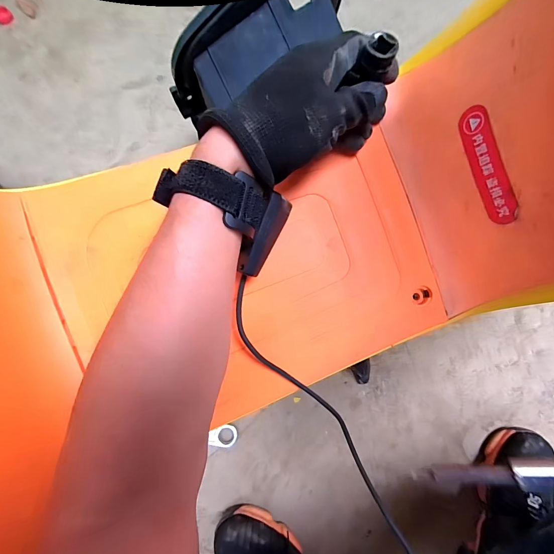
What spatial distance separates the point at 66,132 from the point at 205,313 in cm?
59.9

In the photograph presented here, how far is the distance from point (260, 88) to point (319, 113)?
3.8 centimetres

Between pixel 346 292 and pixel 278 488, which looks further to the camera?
pixel 278 488

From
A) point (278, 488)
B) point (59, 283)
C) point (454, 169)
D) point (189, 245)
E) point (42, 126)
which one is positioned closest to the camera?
point (189, 245)

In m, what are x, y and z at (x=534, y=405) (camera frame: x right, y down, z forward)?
(0.450, 0.225, 0.512)

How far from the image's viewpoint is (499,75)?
20.7 centimetres

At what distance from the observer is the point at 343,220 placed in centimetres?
27.2

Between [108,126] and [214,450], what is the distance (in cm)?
61.2

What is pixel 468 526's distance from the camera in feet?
1.565

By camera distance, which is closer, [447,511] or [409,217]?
[409,217]

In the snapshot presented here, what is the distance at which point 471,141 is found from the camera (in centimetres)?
22.8

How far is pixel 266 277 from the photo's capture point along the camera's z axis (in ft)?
0.873

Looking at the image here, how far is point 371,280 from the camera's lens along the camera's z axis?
275mm

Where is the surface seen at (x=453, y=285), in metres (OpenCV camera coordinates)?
(0.160, 0.008, 0.272)

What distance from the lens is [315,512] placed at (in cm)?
47.8

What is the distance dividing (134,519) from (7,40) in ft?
2.899

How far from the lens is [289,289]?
272 mm

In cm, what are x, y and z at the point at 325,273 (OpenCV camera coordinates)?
(4.4, -0.3, 27.5)

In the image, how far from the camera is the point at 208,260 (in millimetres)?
179

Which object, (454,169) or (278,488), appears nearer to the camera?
(454,169)

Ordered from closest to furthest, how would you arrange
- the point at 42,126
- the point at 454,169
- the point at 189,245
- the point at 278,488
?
the point at 189,245 → the point at 454,169 → the point at 278,488 → the point at 42,126

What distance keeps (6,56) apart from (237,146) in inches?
29.45

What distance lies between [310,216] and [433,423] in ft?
1.486
